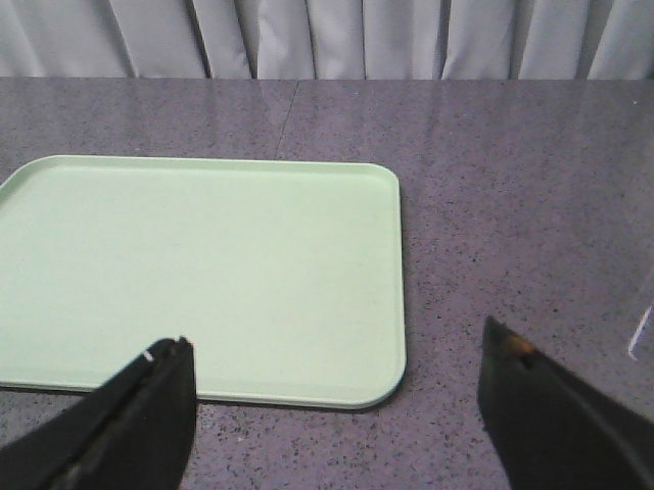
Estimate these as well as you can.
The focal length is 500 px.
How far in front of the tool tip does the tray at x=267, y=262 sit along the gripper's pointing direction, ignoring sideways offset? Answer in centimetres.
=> 27.1
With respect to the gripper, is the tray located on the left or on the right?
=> left
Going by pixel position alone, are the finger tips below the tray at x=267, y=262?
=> yes
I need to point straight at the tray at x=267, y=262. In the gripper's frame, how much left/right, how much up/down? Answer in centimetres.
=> left by 5.0, then down by 9.3
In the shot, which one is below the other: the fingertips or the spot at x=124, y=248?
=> the fingertips
